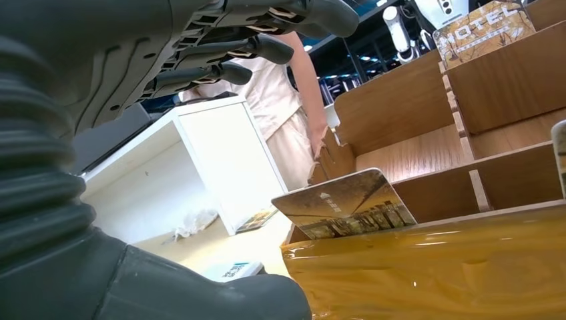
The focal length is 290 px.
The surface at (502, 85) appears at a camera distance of 171 mm.
